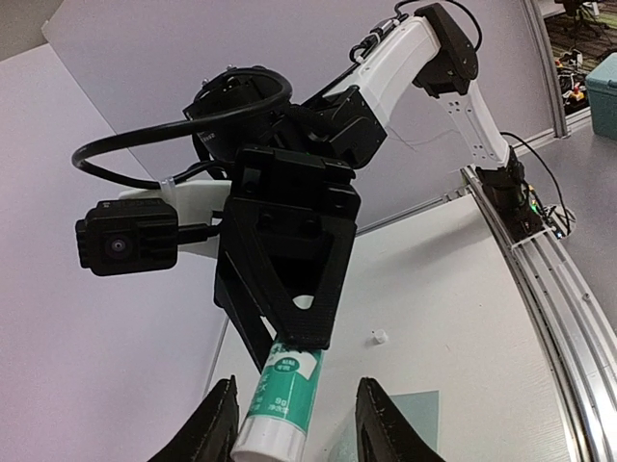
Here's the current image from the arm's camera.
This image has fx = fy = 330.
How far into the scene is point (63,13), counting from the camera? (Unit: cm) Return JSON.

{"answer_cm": 56.1}

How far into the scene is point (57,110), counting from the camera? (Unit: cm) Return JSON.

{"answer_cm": 61.1}

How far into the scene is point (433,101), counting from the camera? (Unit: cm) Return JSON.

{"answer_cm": 67.4}

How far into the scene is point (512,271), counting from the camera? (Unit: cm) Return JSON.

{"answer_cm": 52.9}

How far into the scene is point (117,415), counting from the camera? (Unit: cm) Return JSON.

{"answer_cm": 50.1}

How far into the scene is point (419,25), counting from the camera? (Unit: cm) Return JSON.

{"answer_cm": 32.1}

